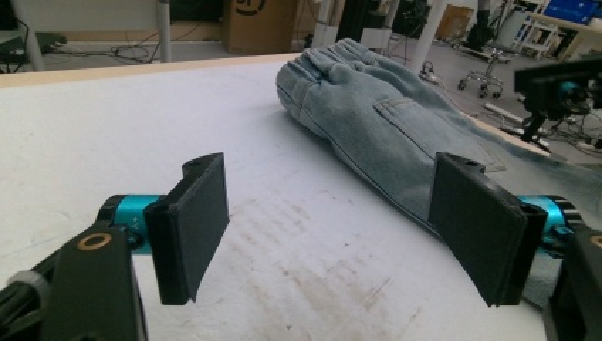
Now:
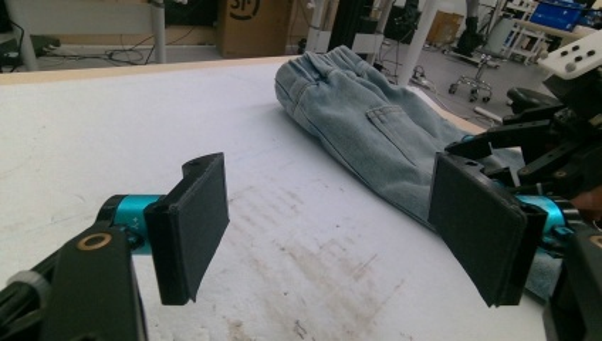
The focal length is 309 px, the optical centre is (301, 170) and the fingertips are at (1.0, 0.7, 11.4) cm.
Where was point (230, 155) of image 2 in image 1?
[231, 164]
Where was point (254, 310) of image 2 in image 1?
out of view
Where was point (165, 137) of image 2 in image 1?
[161, 143]
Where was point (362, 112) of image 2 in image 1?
[370, 106]
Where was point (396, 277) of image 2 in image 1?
[412, 305]
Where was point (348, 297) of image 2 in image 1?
[359, 330]
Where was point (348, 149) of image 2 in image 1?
[359, 151]
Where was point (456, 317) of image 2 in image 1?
out of view
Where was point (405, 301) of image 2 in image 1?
[422, 335]
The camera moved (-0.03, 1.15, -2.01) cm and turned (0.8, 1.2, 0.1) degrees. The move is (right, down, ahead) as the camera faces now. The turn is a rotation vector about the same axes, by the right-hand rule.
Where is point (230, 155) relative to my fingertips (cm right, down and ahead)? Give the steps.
In image 1: (231, 164)
Lens distortion: small
With the camera's turn undone = (231, 164) rotated by (-0.8, -1.2, -0.1) degrees = (224, 168)
Parallax in y = 168 - 155 = 13 px
Pixels from centre = 168 - 170 = -2 px
Depth = (focal length × move down - pixels from centre × move ahead) / parallax = (309 × 1.15 - (-2) × (-2.01)) / 13 = (355.35 - 4.02) / 13 = 351.33 / 13 = 27.0 cm
Right of the camera = (x - centre x) × depth / focal length = (230 - 301) × 27.0 / 309 = -6.2 cm
Down from the camera = (y - centre y) × depth / focal length = (155 - 170) × 27.0 / 309 = -1.3 cm
Offset = (right, down, depth) - fingertips = (-6.2, -1.3, 27.0) - (1.0, 0.7, 11.4) = (-7.2, -2.0, 15.6) cm
Between the fingers? no
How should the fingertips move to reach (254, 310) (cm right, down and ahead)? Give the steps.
In image 1: out of view, so can't triangulate
Depth ≈ 16.0 cm
Right of the camera = (x - centre x) × depth / focal length = (254 - 301) × 16.0 / 309 = -2.4 cm
Down from the camera = (y - centre y) × depth / focal length = (310 - 170) × 16.0 / 309 = 7.2 cm
Offset = (right, down, depth) - fingertips = (-2.4, 7.2, 16.0) - (1.0, 0.7, 11.4) = (-3.4, 6.5, 4.6) cm
Between the fingers? no
